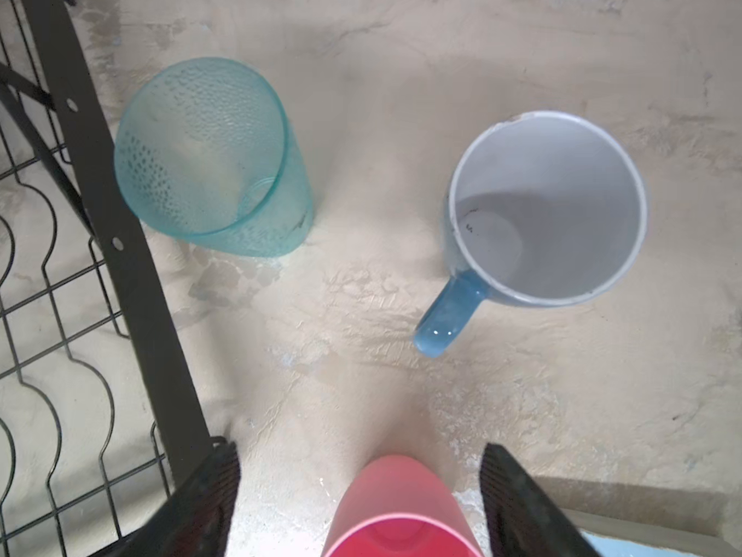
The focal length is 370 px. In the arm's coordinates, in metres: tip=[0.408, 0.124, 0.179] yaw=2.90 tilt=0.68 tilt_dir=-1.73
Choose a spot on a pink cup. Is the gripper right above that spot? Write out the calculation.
Pink cup: at (399, 545)
Going straight down, the gripper lands at: (376, 395)
Offset right in the image ~ 0.015 m
Offset up in the image ~ -0.086 m
Image right, in the arm's axes = (cos(yaw), sin(yaw)) = (cos(2.90), sin(2.90)) = (-0.971, 0.239)
Image up, in the arm's axes = (-sin(yaw), cos(yaw)) = (-0.239, -0.971)
Move = offset right * image right + offset up * image up = 0.015 * (-0.971, 0.239) + (-0.086) * (-0.239, -0.971) = (0.006, 0.087) m
Target = tip + move = (0.408, 0.124) + (0.006, 0.087) = (0.414, 0.211) m
Length of the move = sqrt(0.006**2 + 0.087**2) = 0.087 m
Lined up (within 0.02 m)? 0.087 >= 0.02, so no
